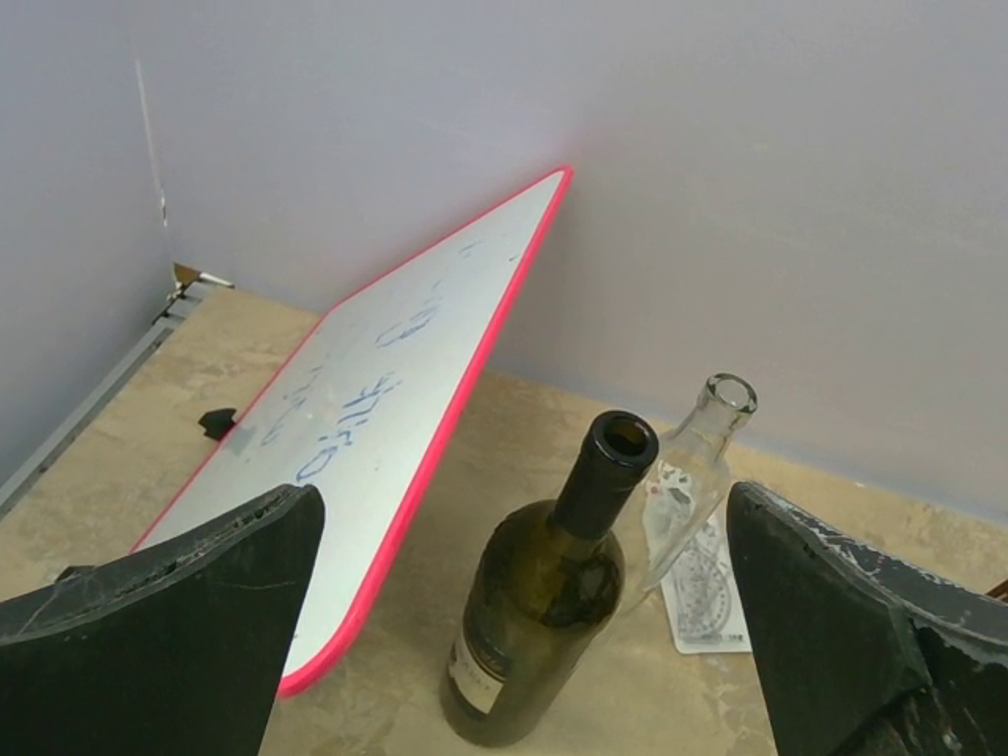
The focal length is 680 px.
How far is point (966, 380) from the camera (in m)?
0.604
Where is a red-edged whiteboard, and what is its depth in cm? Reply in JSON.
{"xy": [348, 421], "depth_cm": 37.5}
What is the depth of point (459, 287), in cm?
43.7
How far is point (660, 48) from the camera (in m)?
0.459
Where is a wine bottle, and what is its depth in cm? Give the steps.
Position in the image: (544, 597)
Endpoints: (483, 556), (618, 599)
Size in the image = √((618 − 483)² + (599 − 556)²) = 142 px
True size ≈ 7.1 cm
Depth = focal length × true size / size in the image = 680 × 7.1 / 142 = 34.0 cm
